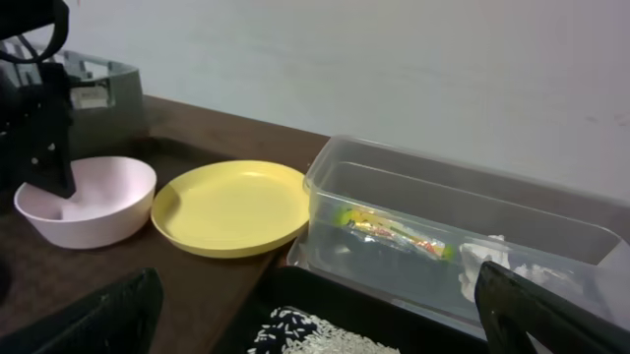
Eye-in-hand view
What's the forward offset of the bowl @ (91, 220) from the fingertips along the tool axis in mm? No need to be exact.

178

Camera view: the bowl @ (91, 220) left or right of the gripper?

left

How far do I need to slide sideways to line up with the yellow plate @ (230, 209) in mm? No need to be exact.

left: 100

Tell me the distance from the viewpoint to the yellow plate. (in mm) No need to be exact.

385

